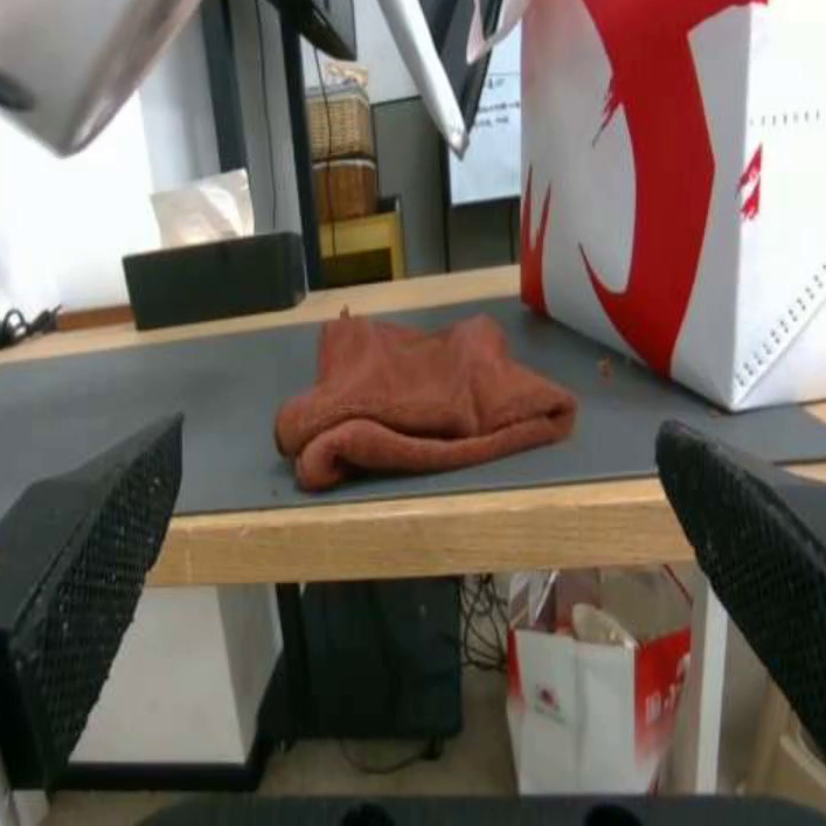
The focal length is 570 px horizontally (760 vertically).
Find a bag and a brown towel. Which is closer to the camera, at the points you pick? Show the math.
Bag: at (599, 654), depth ≈ 81.8 cm
Brown towel: at (404, 401), depth ≈ 25.7 cm
Depths: 25.7 < 81.8
Answer: brown towel
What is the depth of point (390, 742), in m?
1.070
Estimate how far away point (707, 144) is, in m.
0.252
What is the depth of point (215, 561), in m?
0.233
